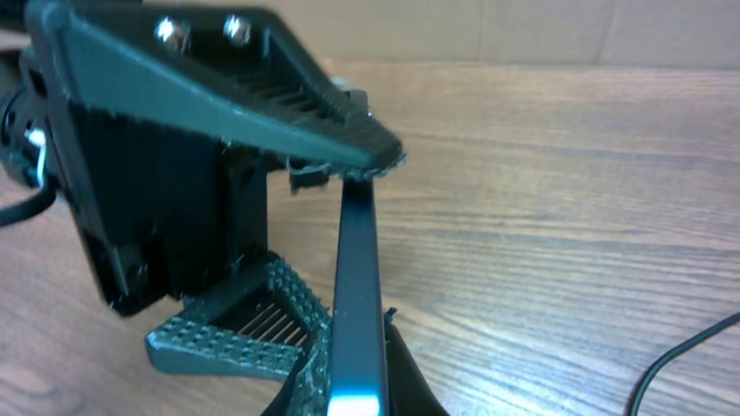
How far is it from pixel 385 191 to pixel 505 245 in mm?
135

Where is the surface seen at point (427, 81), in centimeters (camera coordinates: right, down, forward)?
(8.4, -17.3, 51.9)

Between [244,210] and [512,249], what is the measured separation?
0.828ft

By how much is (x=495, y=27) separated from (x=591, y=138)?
0.199 meters

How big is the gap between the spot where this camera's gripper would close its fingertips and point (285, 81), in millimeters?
78

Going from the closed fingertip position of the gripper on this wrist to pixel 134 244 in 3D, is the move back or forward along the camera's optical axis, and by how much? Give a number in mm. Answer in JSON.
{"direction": "forward", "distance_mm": 27}

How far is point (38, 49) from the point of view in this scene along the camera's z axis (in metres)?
0.086

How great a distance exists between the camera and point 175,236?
0.133 metres

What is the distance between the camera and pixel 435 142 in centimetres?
43.7

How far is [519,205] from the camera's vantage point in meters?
0.357

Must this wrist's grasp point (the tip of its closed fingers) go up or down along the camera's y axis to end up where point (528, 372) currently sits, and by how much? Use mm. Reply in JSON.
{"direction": "down", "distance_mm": 84}

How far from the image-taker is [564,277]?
30.4cm

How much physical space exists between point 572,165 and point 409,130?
0.184 m

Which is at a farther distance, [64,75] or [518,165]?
[518,165]

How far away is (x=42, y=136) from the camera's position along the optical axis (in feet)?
0.434

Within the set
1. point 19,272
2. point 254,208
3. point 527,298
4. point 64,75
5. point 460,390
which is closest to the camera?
point 64,75

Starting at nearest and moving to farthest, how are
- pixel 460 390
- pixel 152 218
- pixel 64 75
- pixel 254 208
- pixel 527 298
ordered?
pixel 64 75 → pixel 152 218 → pixel 254 208 → pixel 460 390 → pixel 527 298

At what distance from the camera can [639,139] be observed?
380 millimetres

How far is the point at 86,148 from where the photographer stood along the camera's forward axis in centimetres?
9.7

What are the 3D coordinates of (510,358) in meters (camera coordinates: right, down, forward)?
(0.106, 0.112, 0.274)

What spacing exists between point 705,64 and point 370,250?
546 mm

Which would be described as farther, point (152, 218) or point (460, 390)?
point (460, 390)

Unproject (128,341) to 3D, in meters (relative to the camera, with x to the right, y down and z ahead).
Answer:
(-0.222, 0.126, 0.347)

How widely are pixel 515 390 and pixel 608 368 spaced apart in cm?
6.6

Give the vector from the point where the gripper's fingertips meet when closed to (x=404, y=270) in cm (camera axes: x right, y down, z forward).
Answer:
(3.4, 2.3, 24.3)

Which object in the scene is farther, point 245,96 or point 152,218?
point 152,218

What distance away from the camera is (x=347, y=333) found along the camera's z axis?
7.5 cm
